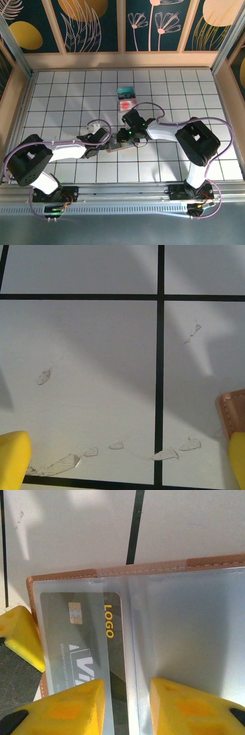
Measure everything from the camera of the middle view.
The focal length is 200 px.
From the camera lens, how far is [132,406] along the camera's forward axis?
103 mm

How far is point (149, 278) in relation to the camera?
118 millimetres

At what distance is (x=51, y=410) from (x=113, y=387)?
0.034 m

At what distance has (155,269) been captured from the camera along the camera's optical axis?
11.9 cm

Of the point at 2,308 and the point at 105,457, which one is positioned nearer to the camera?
the point at 105,457

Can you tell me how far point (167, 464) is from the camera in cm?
9.6

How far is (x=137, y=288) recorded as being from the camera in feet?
0.384

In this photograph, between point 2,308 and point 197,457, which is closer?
point 197,457

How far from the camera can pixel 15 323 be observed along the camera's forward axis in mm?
119

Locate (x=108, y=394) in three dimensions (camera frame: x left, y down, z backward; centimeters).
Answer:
(0.7, 1.4, -10.6)

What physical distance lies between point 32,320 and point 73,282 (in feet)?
0.111

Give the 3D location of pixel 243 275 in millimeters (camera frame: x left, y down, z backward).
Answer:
(-69, -53, -113)

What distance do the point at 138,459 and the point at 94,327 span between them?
73 millimetres

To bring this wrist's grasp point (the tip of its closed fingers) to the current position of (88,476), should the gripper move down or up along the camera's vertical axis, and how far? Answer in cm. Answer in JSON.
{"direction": "down", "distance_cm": 1.9}

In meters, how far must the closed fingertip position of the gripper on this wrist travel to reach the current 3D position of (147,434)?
0.011

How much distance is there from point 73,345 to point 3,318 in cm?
4.7

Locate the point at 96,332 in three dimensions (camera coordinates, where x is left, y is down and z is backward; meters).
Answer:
(0.014, -0.020, -0.113)

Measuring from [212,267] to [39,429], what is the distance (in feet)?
0.434

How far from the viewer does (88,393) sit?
0.350 feet

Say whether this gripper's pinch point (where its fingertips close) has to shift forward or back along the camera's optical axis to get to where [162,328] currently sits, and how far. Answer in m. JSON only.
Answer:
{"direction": "forward", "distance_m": 0.017}

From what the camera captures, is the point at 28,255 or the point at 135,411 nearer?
the point at 135,411

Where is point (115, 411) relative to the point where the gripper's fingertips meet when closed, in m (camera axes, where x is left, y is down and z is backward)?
(0.007, -0.012, -0.010)

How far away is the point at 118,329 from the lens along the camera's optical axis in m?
0.113

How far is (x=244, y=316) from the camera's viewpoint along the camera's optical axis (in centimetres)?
10.8

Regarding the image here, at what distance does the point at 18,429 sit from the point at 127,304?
9.0 centimetres
